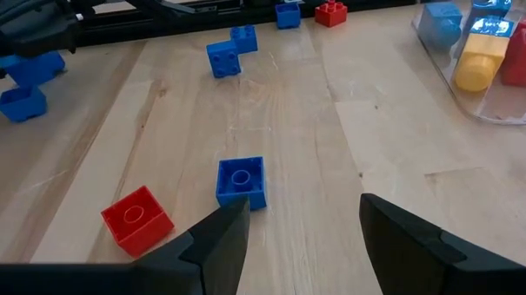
### For the small blue block at (22, 100), the stationary target, which direction must the red block at (137, 221) be moved horizontally in the image?
left

### can you tell me if the red block at (137, 221) is down or up from the small blue block at (22, 100) in the picture?
down

### Thinking about the small blue block at (22, 100), would the red block at (137, 221) need to go farther away from the camera or closer to the camera to end up in the same spot?
farther

